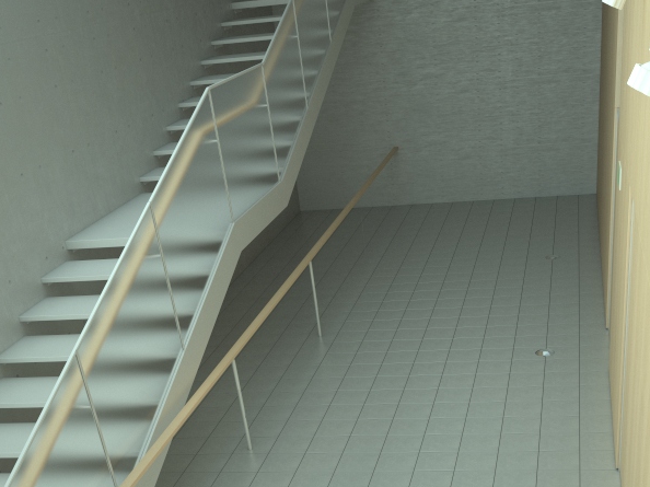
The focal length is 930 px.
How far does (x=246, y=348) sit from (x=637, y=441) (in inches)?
242

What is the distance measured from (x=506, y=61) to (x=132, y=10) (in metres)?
6.20

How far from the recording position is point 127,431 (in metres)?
6.07

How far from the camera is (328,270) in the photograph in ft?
42.2

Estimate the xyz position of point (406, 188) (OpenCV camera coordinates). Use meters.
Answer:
(1.29, -0.80, 15.84)

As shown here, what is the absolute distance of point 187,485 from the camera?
7433 millimetres

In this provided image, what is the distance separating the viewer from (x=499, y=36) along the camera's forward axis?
15.0 meters

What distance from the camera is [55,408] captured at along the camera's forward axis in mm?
5282

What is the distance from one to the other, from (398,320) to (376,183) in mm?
5513

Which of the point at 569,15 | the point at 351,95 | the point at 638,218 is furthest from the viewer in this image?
the point at 351,95

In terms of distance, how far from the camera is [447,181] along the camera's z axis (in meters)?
15.7

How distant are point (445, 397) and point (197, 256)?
2.55 m

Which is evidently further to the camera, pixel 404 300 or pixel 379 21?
pixel 379 21

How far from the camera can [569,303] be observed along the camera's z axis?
34.6 feet

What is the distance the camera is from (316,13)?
11.8m

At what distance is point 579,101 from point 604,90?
258cm

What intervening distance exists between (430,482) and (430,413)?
1.27 metres

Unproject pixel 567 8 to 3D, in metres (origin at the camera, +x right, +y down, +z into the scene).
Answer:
(3.40, -3.09, 14.70)

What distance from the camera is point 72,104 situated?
30.6ft

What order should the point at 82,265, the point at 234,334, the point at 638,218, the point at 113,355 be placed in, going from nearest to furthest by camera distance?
the point at 638,218 → the point at 113,355 → the point at 82,265 → the point at 234,334

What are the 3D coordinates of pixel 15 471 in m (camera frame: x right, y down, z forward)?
(-1.60, 1.12, 4.81)

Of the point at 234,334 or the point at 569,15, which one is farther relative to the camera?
the point at 569,15
